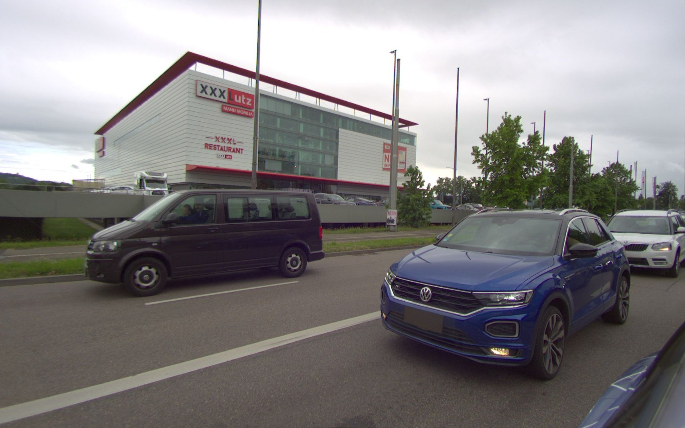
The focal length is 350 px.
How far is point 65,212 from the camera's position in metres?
18.5

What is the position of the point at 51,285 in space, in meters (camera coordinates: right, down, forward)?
(-5.60, 1.43, 6.94)

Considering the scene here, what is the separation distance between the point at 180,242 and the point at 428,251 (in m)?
4.66

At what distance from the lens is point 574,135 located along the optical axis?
43524mm

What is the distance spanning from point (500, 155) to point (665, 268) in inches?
1040

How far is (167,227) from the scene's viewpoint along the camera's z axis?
254 inches

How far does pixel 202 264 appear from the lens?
681 cm

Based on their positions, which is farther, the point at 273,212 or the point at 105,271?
the point at 273,212

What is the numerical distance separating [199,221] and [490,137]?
1308 inches

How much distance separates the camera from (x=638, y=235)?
8887 millimetres

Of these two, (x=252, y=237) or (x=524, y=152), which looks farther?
(x=524, y=152)

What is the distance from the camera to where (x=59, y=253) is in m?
9.68

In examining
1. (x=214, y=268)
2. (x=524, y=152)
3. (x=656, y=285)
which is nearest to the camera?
(x=214, y=268)

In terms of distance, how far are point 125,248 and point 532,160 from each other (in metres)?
34.2

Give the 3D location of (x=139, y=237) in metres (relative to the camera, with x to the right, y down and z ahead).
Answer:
(-3.48, 0.47, 6.21)

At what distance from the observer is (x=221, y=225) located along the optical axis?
7.07m

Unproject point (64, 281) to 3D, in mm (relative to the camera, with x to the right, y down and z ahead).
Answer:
(-5645, 1423, 7305)

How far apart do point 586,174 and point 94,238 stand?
174 ft

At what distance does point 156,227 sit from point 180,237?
17.4 inches

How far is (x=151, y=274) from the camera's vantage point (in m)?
6.29

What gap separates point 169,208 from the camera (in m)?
6.53

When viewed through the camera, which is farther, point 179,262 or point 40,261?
point 40,261

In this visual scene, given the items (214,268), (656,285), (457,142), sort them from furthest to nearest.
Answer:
(457,142), (656,285), (214,268)
